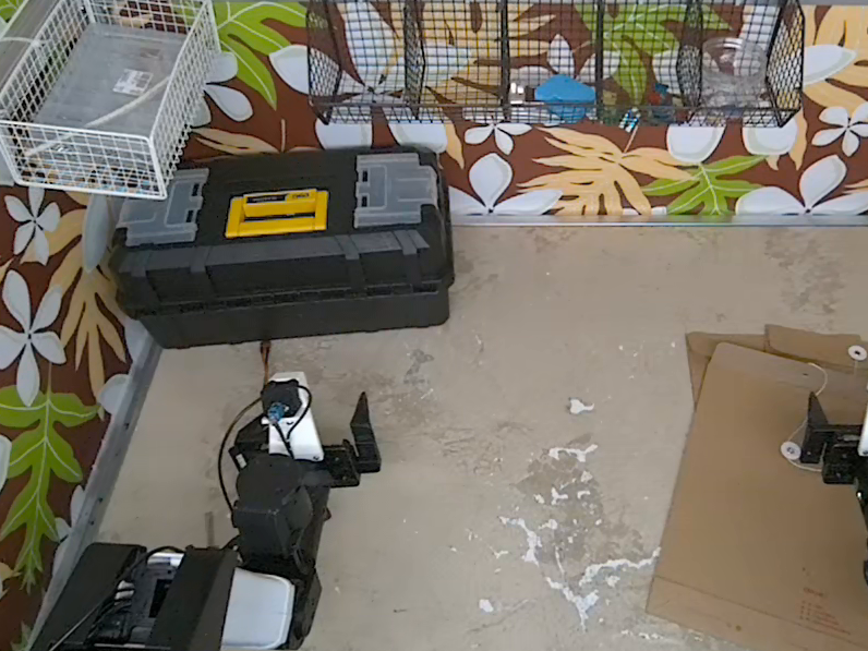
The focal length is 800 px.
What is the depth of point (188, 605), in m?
0.481
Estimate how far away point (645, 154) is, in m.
1.182
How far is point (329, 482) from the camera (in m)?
0.813
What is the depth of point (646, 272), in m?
1.173
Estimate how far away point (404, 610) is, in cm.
86.6
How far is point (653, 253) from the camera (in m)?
1.198
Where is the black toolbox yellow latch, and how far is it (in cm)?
(275, 243), 97.7 cm
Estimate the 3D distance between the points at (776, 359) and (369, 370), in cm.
52.9
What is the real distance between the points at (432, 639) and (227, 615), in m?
0.381
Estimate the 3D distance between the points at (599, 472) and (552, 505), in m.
0.073
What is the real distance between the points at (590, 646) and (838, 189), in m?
0.774
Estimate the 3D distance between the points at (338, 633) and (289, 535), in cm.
20.6
